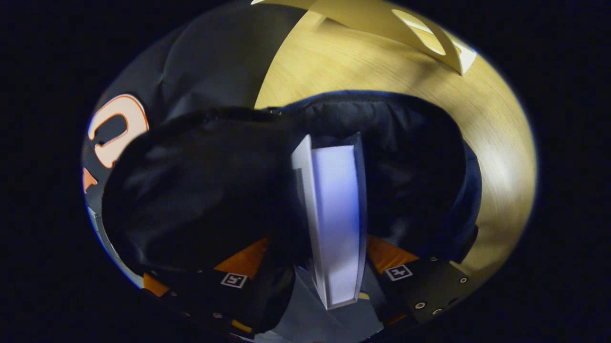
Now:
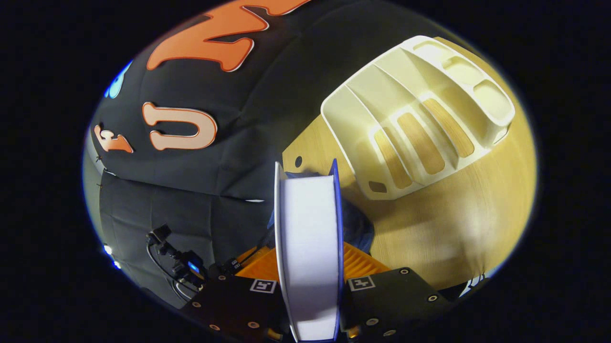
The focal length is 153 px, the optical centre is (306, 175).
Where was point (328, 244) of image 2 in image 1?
moved
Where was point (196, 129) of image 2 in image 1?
[125, 120]
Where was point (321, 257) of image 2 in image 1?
moved
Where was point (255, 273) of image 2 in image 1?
on the gripper
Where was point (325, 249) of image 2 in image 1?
moved
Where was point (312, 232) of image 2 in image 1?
moved
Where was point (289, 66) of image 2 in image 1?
out of view
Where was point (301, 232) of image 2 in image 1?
moved
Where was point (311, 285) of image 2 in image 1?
moved
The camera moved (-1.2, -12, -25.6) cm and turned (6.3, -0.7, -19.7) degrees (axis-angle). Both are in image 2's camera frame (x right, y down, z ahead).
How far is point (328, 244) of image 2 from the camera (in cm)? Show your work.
Same point in image 1: it moved, so can't triangulate
Depth ≈ 7.7 cm
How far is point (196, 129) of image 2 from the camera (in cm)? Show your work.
Same point in image 1: (125, 120)
Lens distortion: too large to triangulate
Depth ≈ 41.7 cm
